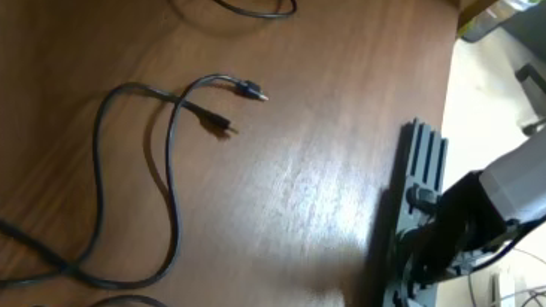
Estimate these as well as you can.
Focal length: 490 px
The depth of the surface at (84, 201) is 429 mm.
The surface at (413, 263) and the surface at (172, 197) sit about 264 mm from each other.
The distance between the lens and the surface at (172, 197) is 466 mm.
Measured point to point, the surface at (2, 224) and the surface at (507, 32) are 2952 mm apart.
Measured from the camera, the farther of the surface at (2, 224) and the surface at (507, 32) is the surface at (507, 32).
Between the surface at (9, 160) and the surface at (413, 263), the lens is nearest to the surface at (9, 160).
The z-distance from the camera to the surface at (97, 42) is 499 mm.
